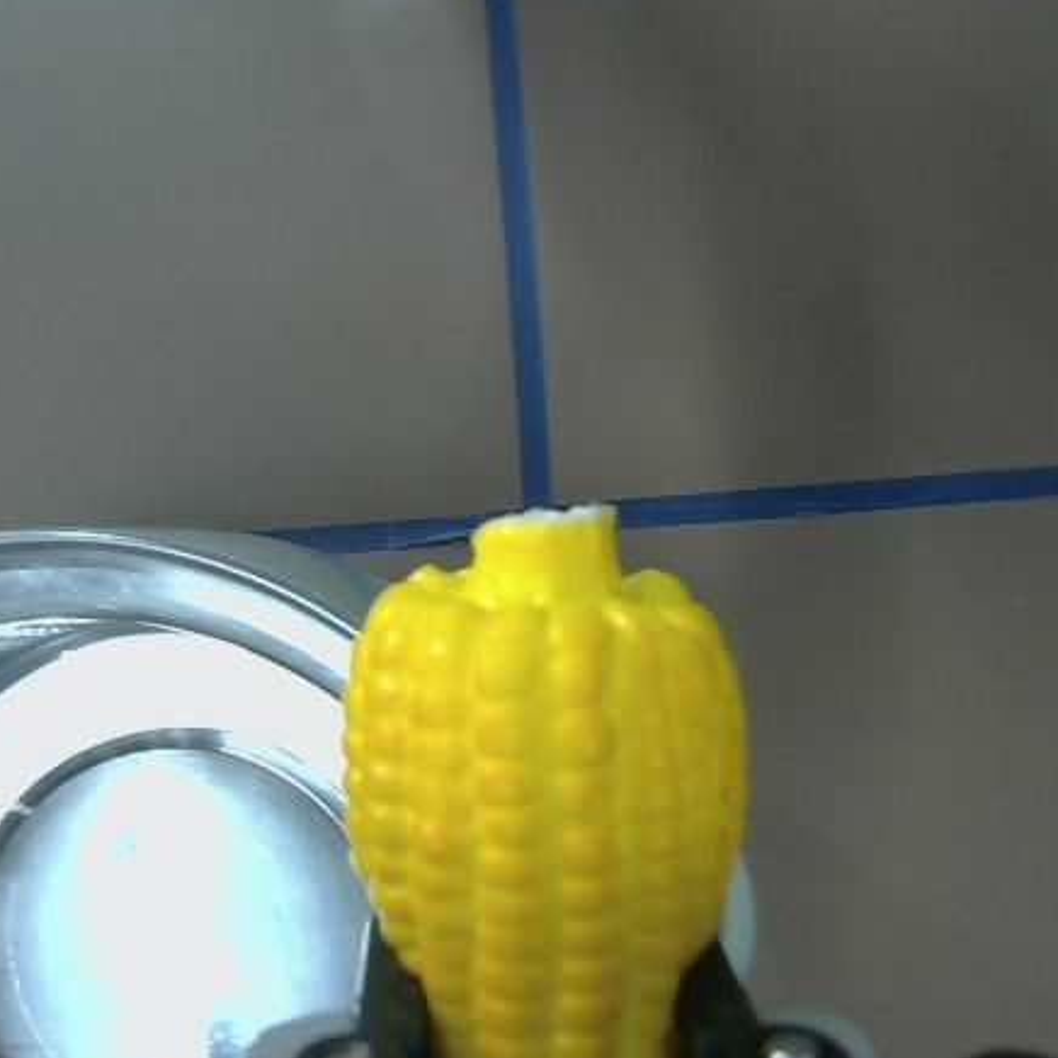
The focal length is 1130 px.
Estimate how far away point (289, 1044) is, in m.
0.118
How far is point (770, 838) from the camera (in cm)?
36.8
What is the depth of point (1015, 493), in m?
0.366
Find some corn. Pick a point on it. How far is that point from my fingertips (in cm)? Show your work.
Where the fingertips would meet: pixel (535, 962), depth ≈ 16.0 cm
Corn: pixel (547, 772), depth ≈ 12.4 cm
Forward = object depth − fingertip depth = 12.4 − 16.0 = -3.6 cm
Right of the fingertips ≈ -0.2 cm
Down from the fingertips ≈ -3.4 cm
Distance = √(forward² + right² + down²) = √((-3.6)² + (-0.2)² + (-3.4)²) = 5.0 cm
